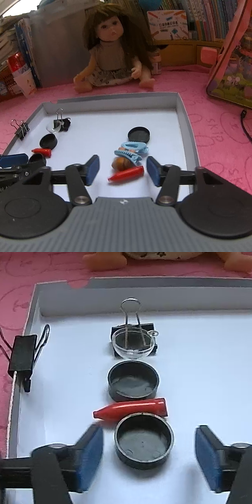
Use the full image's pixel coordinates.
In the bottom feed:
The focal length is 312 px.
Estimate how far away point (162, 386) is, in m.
0.22
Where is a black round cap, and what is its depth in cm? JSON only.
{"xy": [143, 441], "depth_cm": 17.8}
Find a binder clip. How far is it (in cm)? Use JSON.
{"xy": [130, 327], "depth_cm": 23.8}
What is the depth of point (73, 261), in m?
0.37
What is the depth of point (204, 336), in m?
0.27
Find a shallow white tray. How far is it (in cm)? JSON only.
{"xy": [236, 294], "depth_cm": 29.5}
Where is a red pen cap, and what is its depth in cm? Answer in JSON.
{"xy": [132, 411], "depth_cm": 18.7}
